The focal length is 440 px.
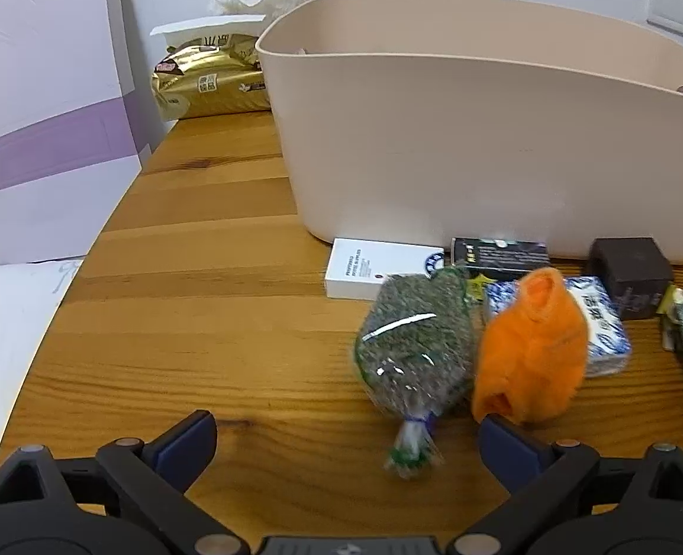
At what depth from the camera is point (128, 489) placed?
71 mm

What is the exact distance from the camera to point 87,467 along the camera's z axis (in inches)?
3.17

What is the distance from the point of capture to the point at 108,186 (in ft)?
1.993

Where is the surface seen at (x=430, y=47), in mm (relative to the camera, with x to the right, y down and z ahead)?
(73, -193, 328)

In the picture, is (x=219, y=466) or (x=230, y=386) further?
(x=230, y=386)

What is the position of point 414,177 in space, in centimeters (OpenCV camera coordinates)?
(3.4, -4.7, 20.3)

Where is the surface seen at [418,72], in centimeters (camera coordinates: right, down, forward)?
(3.0, -8.3, 16.2)

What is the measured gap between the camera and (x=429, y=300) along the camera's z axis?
183 mm

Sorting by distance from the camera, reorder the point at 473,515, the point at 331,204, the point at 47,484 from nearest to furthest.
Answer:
the point at 47,484, the point at 473,515, the point at 331,204

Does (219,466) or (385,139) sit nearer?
(219,466)

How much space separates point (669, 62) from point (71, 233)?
837 mm

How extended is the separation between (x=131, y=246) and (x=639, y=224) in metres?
0.319

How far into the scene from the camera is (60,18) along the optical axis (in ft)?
1.479

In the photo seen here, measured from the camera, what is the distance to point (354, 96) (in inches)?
6.95

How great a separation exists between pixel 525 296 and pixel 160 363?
0.576 feet

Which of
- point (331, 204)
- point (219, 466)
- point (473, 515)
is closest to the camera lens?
point (473, 515)

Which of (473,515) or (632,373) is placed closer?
(473,515)

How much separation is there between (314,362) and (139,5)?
62.0 cm

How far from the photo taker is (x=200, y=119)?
1.407 feet

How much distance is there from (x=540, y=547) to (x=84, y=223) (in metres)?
0.763

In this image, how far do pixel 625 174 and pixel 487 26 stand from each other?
204mm

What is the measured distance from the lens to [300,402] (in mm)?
190

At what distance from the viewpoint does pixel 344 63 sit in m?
0.165
